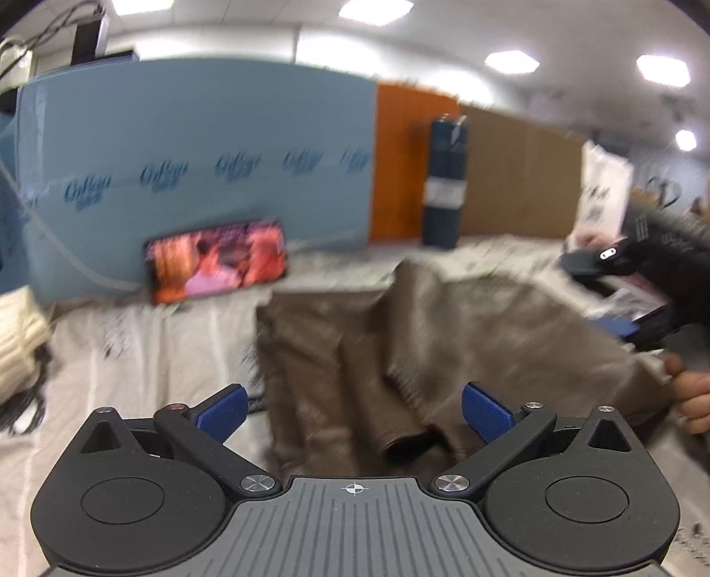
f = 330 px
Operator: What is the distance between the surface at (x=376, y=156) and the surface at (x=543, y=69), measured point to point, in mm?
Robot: about 4846mm
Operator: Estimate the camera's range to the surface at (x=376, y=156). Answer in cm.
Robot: about 49.9cm
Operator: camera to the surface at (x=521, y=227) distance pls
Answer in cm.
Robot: about 68.3cm
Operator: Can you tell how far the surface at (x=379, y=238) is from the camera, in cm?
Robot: about 56.5cm
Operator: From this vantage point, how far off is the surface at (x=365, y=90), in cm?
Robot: about 41.0cm
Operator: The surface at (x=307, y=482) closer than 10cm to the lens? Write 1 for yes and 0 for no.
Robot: 1
